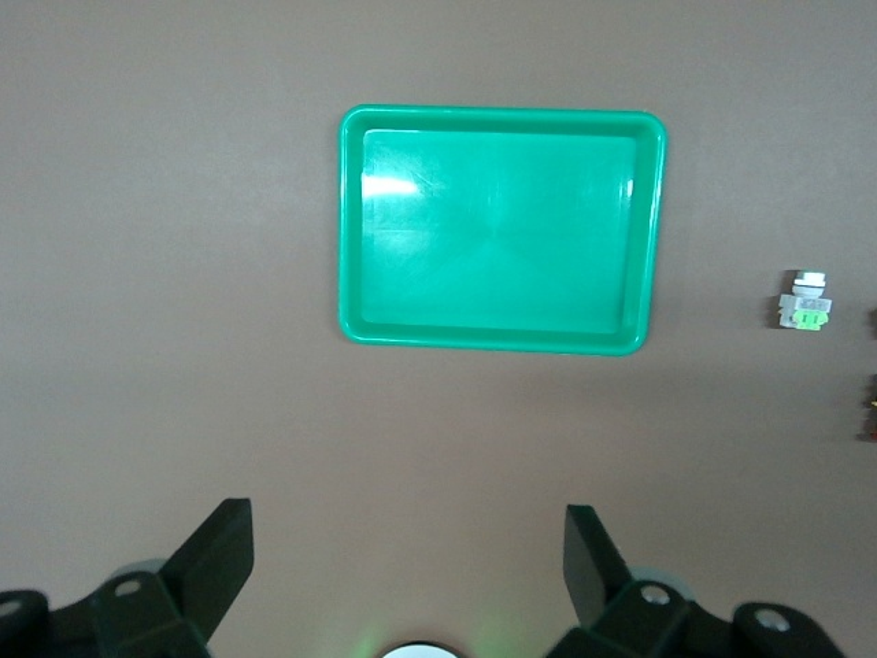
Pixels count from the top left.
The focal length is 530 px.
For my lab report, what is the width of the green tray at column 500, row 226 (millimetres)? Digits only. 337
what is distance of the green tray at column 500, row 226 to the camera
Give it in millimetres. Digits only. 584
